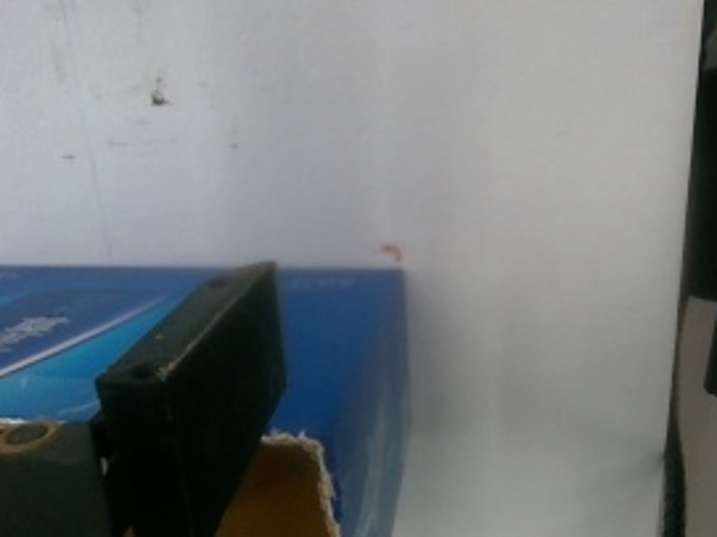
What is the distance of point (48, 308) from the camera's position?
25.1cm

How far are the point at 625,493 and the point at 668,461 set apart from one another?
0.032 m

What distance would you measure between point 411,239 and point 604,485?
0.578 feet

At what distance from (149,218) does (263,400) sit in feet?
0.778

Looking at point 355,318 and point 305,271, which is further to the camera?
point 305,271

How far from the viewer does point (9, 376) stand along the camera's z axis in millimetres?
182

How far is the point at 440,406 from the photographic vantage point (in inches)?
12.22

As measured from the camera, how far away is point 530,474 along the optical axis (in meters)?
0.310

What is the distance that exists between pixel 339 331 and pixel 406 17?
0.150 meters

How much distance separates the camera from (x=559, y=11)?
25.0 cm

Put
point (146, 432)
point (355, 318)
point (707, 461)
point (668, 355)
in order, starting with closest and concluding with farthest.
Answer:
point (146, 432) < point (355, 318) < point (668, 355) < point (707, 461)

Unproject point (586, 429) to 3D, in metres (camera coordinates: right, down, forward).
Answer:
(0.124, 0.088, 0.298)

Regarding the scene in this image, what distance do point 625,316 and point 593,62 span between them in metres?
0.126

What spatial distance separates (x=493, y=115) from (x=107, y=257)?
21.5 centimetres

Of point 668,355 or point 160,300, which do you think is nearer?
point 160,300

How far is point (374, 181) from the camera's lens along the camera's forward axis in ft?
0.939

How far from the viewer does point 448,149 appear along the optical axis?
275mm

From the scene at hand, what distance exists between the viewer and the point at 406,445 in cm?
31.1

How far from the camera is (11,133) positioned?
1.041 feet

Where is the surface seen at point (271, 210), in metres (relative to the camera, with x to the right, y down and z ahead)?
(-0.043, -0.029, 0.301)

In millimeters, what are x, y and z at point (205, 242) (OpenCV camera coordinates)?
(-78, -14, 312)

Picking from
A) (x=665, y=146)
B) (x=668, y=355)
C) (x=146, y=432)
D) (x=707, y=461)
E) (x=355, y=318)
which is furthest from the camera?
(x=707, y=461)
